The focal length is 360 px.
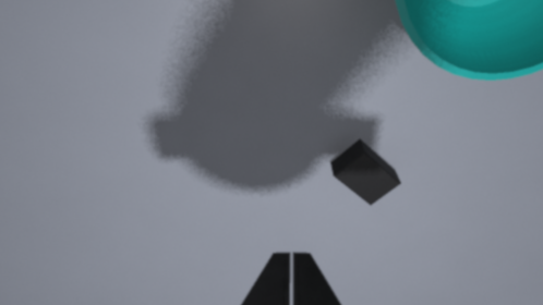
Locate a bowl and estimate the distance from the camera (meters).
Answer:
(511, 0), 0.142 meters

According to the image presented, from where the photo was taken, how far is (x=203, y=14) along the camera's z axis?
0.16 meters

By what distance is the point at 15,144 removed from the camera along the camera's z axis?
0.20m

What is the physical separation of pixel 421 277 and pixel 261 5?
0.715 feet

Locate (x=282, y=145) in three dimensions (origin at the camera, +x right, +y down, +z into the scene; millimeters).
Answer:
(7, -4, 193)

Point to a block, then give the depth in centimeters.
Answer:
(364, 172), 18.6 centimeters

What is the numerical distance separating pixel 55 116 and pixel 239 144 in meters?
0.09

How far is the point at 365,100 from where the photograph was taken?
17.7 cm

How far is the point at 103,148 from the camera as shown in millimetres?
197

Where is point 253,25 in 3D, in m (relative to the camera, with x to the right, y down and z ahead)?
(-0.008, -0.057, 0.158)

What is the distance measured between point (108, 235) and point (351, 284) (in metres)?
0.17

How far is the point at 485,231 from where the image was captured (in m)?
0.23

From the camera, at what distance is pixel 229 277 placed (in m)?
0.26

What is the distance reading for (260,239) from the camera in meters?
0.23

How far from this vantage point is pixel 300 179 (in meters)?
0.21
